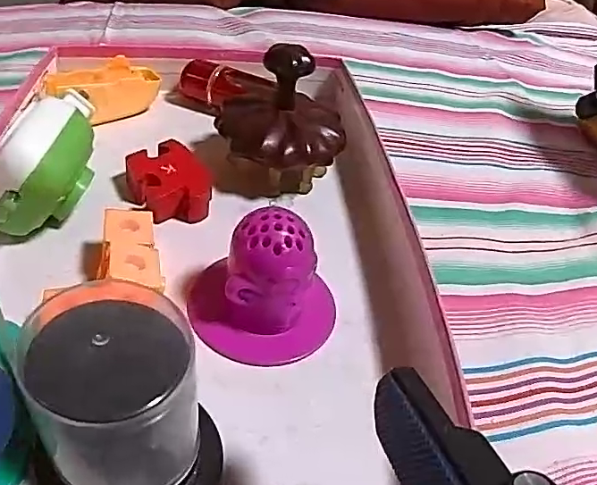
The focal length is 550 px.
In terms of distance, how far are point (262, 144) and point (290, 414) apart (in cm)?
12.0

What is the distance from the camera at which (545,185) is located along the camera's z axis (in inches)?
12.99

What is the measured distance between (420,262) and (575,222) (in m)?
0.160

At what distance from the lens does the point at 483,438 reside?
92mm

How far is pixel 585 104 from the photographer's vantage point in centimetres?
39.1

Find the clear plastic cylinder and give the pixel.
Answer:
(110, 407)

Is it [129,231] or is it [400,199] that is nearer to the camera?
[129,231]

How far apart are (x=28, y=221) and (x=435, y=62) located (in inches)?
14.65

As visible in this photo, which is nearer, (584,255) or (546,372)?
(546,372)

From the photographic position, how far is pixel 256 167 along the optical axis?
0.840ft

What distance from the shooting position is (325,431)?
178 mm

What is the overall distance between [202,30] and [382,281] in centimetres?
29.8

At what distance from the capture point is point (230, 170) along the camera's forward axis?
277 millimetres

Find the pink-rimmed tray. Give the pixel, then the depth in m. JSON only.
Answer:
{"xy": [385, 168], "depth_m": 0.250}

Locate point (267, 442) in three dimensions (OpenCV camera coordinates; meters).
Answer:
(-0.008, 0.065, 0.172)

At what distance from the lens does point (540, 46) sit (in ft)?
1.818

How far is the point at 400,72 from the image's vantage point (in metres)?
0.419

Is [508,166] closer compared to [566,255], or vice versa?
[566,255]

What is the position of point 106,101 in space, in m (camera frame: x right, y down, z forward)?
(-0.105, -0.079, 0.285)
